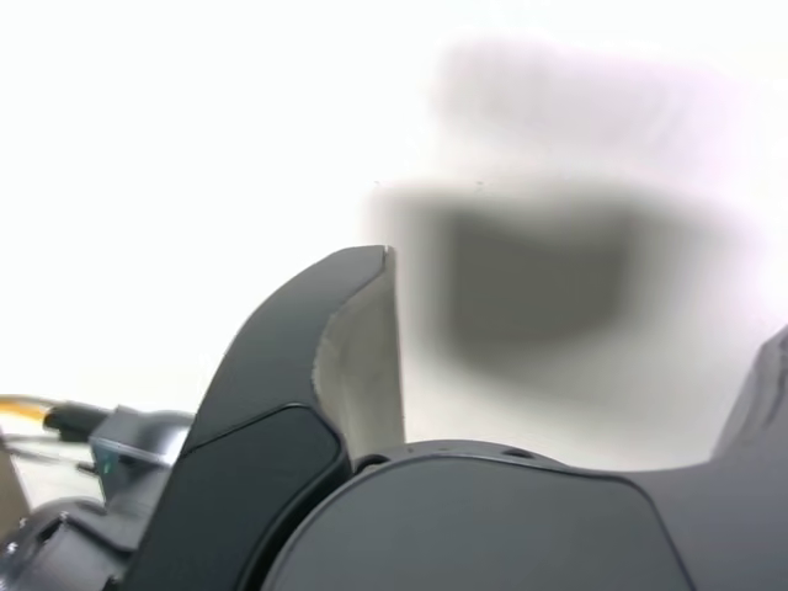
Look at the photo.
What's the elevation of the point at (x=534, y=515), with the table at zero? 16.8 centimeters
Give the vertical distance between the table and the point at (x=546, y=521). 16.9 centimeters
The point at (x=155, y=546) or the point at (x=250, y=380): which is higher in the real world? the point at (x=155, y=546)
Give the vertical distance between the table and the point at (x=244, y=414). 15.4 centimeters
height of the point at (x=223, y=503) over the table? 16.8 centimeters
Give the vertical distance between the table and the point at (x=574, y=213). 0.0 centimeters
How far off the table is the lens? 20.3 centimeters
